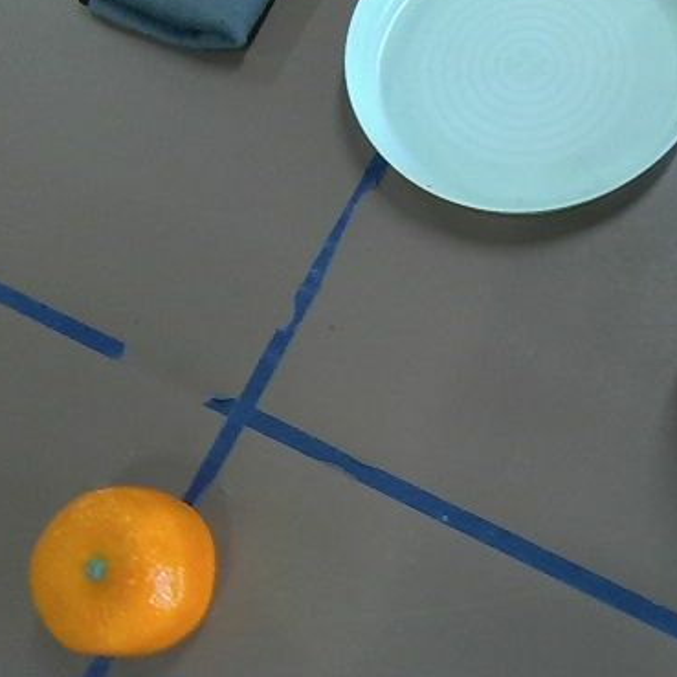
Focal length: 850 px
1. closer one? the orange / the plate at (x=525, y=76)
the orange
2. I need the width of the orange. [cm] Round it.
7 cm
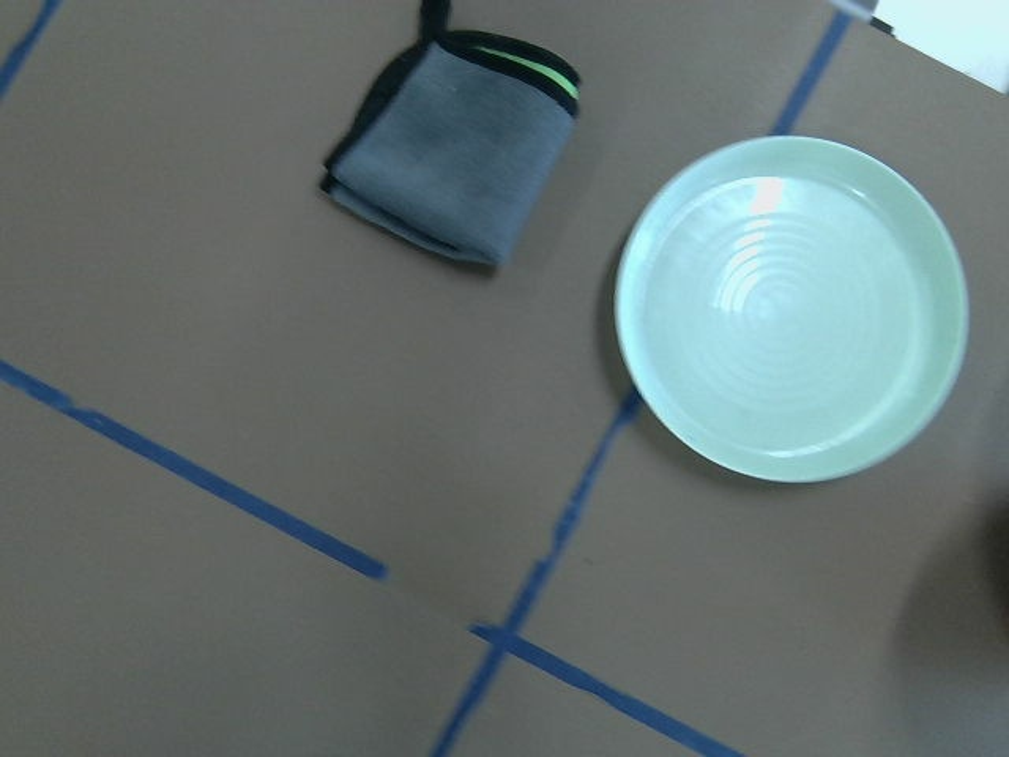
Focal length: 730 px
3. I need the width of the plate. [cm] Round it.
19 cm
